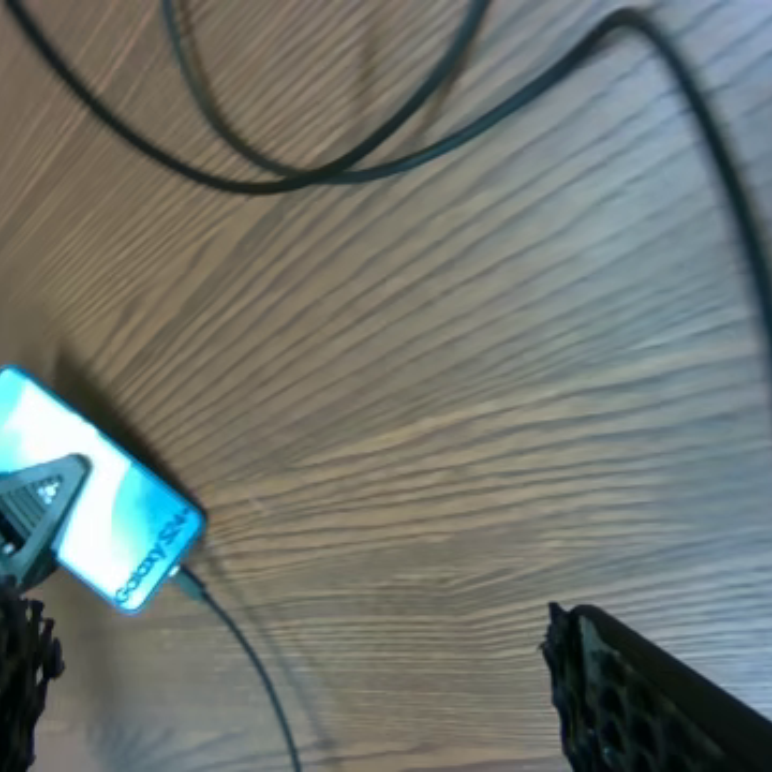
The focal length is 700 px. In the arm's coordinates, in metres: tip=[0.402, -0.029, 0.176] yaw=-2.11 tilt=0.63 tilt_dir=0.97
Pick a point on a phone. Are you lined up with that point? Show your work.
Phone: at (129, 535)
Spot straight below the gripper: (639, 318)
Gap right in the picture ≈ -0.248 m
Gap up in the picture ≈ -0.174 m
Picture right, in the arm's axes = (cos(yaw), sin(yaw)) = (cos(-2.11), sin(-2.11)) = (-0.513, -0.858)
Picture up, in the arm's axes = (-sin(yaw), cos(yaw)) = (0.858, -0.513)
Move = gap right · picture right + gap up · picture up = -0.248 · (-0.513, -0.858) + (-0.174) · (0.858, -0.513) = (-0.022, 0.302) m
Target = tip + move = (0.402, -0.029) + (-0.022, 0.302) = (0.380, 0.273) m
Distance to move = √((-0.022)² + 0.302²) = 0.303 m
Lined up (within 0.02 m)? 0.303 ≥ 0.02, so no
